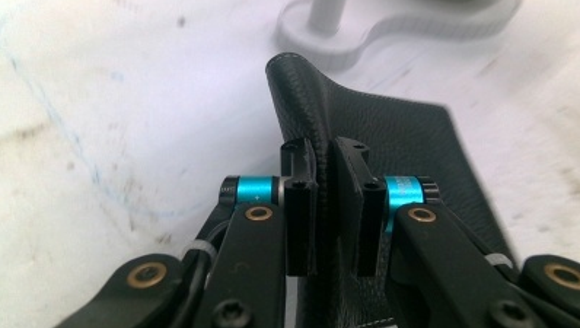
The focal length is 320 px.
[INFO] farther from camera (the surface at (513, 86) vs the surface at (190, 193)): surface at (513, 86)
[INFO] viewer distance to the surface at (261, 217) (centimetres): 7
[INFO] the surface at (15, 295) camera range (centimetres): 12
